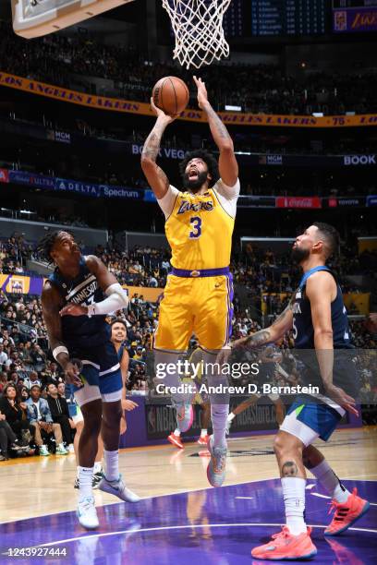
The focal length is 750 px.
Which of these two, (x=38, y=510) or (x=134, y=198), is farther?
(x=134, y=198)

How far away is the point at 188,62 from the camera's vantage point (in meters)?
7.55

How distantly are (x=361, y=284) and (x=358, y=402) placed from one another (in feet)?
56.2

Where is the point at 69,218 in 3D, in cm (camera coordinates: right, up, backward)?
(-533, 288, -3378)

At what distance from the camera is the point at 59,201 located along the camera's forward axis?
1390 inches

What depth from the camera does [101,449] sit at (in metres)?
8.33

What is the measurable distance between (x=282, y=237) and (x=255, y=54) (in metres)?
11.2

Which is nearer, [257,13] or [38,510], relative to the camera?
[38,510]

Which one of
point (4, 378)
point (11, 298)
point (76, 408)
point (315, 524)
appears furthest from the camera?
point (11, 298)

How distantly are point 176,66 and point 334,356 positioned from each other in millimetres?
34985

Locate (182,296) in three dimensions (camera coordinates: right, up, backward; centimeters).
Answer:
(-5, -13, -664)

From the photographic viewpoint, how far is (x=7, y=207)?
33.4 m

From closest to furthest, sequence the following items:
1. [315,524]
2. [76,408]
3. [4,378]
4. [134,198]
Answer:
[315,524] → [76,408] → [4,378] → [134,198]

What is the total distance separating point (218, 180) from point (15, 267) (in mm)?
17268

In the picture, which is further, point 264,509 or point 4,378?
point 4,378

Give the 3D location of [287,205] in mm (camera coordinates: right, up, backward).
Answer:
(5022, 3900, -38062)

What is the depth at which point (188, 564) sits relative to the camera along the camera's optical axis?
483cm

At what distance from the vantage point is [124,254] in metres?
29.5

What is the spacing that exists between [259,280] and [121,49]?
14.4 metres

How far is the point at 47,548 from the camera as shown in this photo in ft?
17.1

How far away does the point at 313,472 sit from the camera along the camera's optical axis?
234 inches

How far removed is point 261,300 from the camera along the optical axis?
30.2m

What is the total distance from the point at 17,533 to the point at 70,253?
2.24 meters
